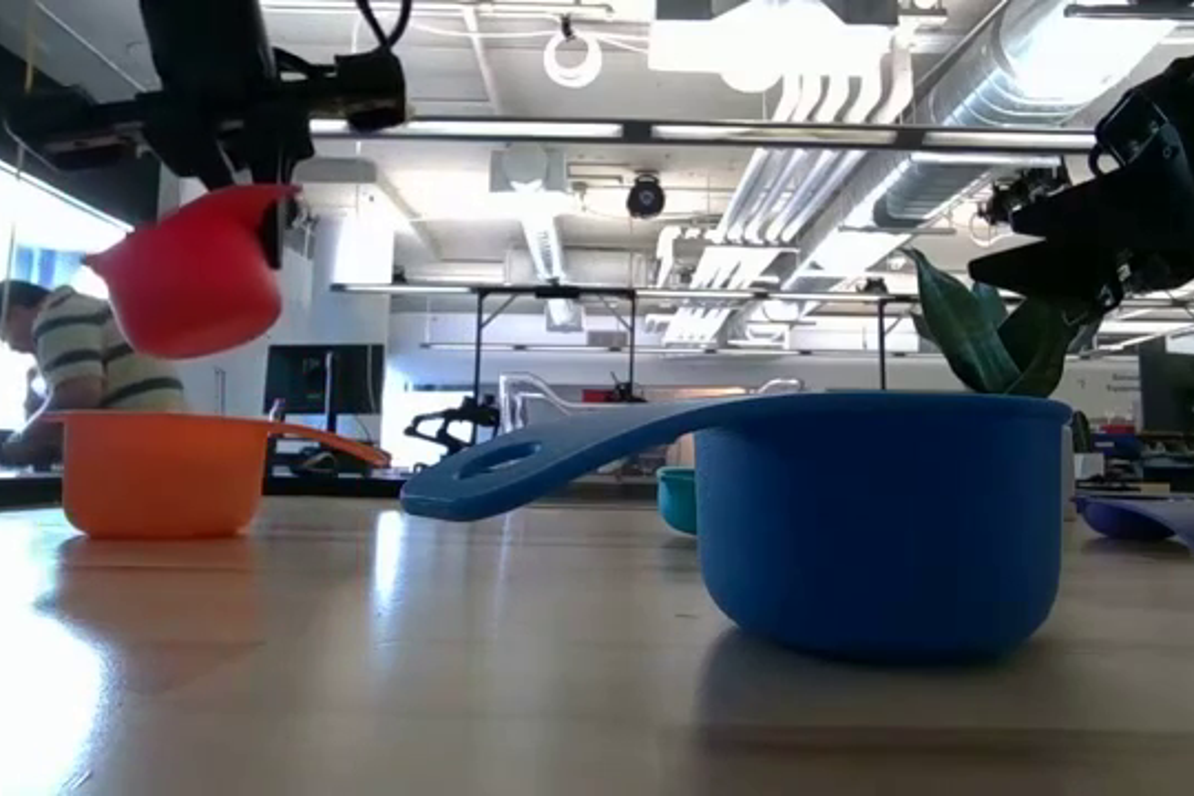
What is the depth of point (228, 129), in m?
0.421
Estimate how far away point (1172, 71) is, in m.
0.380
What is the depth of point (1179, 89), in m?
0.376
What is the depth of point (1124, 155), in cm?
42.1
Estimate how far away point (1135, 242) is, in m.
0.353
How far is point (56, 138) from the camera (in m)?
0.354
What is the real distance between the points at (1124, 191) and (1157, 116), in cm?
7.1
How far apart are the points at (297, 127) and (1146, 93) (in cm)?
45.0
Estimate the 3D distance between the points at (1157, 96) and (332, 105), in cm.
44.2
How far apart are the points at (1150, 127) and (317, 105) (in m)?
0.453
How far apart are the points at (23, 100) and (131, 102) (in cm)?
4.5
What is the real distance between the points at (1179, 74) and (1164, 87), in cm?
1.3
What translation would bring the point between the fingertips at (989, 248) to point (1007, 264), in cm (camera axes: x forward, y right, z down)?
2.7, 2.5, 0.4
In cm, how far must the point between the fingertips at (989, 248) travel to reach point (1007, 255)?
3.9
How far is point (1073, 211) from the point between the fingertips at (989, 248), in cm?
4.7
